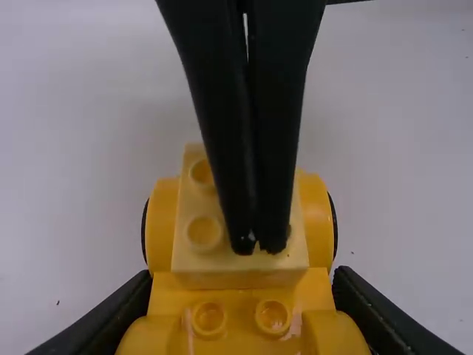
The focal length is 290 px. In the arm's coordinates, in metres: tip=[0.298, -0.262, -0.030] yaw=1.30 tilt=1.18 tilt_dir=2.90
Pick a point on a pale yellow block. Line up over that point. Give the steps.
Pale yellow block: at (235, 278)
Going straight down, the gripper lands at: (244, 285)
Error right in the picture ≈ 0.000 m
Error up in the picture ≈ -0.008 m, after correcting for the viewing angle (in raw pixels, the point is above the landing spot)
Picture right, in the arm's axes = (cos(yaw), sin(yaw)) = (cos(1.30), sin(1.30)) = (0.267, 0.964)
Picture up, in the arm's axes = (-sin(yaw), cos(yaw)) = (-0.964, 0.267)
Move = error right × picture right + error up × picture up = 0.000 × (0.267, 0.964) + (-0.008) × (-0.964, 0.267) = (0.008, -0.002) m
Target = tip + move = (0.298, -0.262) + (0.008, -0.002) = (0.306, -0.264) m
Length of the move = √(0.008² + (-0.002)²) = 0.008 m
Lined up to begin with (within 0.02 m)? 0.008 < 0.02, so yes
